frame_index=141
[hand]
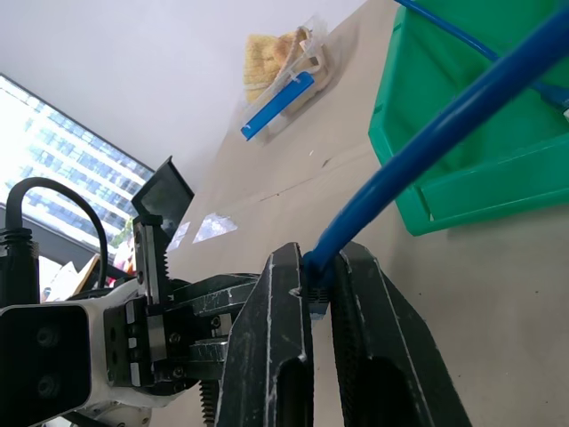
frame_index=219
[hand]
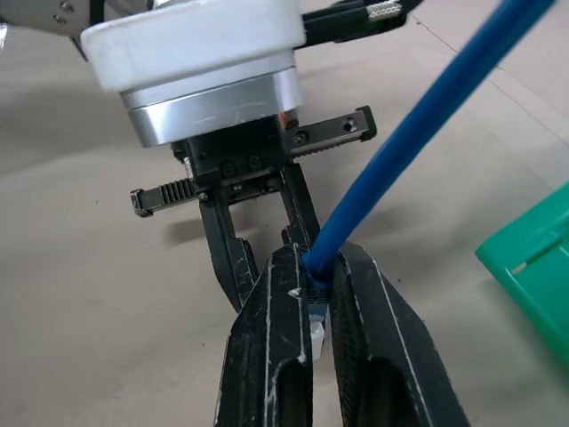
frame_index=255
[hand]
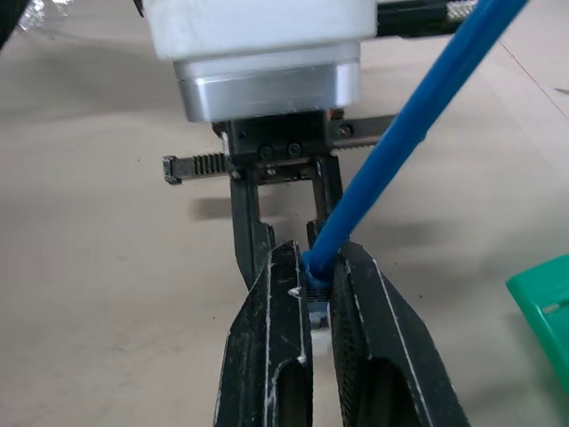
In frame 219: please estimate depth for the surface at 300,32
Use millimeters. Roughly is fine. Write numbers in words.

Eighty-seven millimetres.

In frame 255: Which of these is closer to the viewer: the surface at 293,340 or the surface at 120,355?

The surface at 293,340.

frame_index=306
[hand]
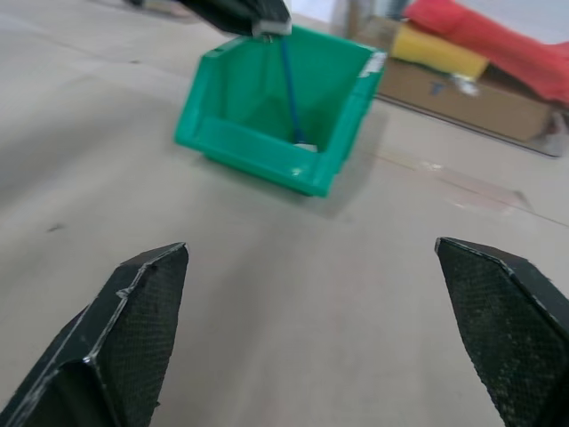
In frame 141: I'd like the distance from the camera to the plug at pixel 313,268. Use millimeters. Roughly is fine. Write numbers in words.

Seventy-nine millimetres.

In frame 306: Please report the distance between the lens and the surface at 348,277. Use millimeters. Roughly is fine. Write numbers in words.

Two hundred thirteen millimetres.

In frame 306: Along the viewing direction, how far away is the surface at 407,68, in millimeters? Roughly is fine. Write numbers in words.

Four hundred eleven millimetres.

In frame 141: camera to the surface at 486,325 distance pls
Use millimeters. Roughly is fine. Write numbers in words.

One hundred sixty-four millimetres.

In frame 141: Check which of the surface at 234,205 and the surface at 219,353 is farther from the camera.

The surface at 234,205.

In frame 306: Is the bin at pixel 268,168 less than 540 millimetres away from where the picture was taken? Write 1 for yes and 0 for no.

1

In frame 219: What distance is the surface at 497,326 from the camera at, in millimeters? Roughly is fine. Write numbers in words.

One hundred forty-four millimetres.

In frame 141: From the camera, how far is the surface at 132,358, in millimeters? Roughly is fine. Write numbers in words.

One hundred fifty millimetres.

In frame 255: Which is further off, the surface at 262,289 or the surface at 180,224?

The surface at 180,224.

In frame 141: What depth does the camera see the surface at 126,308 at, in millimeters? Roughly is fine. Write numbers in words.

One hundred fifty-seven millimetres.

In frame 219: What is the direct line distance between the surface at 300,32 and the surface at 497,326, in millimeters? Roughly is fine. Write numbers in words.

One hundred thirty-eight millimetres.

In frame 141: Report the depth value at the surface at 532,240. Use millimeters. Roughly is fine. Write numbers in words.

One hundred sixty-seven millimetres.

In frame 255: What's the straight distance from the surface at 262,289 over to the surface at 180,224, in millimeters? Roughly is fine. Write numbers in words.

One hundred four millimetres.

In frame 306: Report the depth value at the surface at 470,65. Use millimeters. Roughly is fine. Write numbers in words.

Three hundred eighty-three millimetres.

